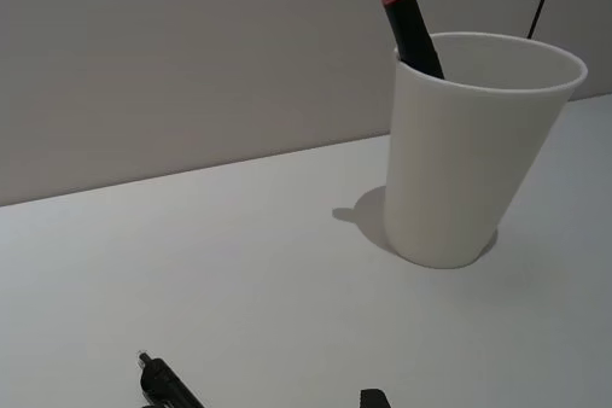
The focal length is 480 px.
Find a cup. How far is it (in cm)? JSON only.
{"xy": [476, 156], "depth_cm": 22.8}
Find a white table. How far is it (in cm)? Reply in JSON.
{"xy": [23, 322], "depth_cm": 25.9}
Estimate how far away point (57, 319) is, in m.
0.261
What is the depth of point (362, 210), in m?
0.341
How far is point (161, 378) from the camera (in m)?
0.220
